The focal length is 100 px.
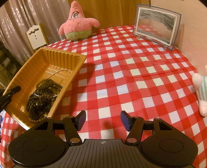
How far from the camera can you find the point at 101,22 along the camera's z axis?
51.8 cm

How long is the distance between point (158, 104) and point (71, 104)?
23.1cm

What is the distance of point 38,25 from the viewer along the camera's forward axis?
981 mm

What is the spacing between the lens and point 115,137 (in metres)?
0.18

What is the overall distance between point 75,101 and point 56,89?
8.1cm

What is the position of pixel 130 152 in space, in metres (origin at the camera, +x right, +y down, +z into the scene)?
(0.015, 0.036, 0.045)

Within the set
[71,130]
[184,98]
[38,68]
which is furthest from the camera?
[38,68]

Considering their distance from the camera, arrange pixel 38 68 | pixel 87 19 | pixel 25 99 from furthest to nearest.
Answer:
pixel 87 19 → pixel 38 68 → pixel 25 99

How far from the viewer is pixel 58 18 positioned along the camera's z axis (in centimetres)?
106.2

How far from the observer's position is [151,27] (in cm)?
33.3

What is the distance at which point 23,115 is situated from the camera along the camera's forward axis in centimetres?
22.6

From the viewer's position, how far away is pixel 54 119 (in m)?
0.24

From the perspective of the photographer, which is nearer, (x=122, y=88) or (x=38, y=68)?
(x=122, y=88)

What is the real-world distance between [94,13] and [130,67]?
451mm

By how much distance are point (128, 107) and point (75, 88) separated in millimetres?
165

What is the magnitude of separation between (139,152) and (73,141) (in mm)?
42

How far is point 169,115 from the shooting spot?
0.18 m

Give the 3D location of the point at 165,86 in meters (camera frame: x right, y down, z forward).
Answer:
(0.173, -0.006, 0.232)

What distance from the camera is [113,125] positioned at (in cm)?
20.2

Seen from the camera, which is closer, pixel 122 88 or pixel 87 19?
pixel 122 88

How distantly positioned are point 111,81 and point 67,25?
0.42 meters

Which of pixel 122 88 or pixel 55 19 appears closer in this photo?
pixel 122 88

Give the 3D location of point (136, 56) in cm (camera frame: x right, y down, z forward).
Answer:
(12.0, -11.9, 32.8)
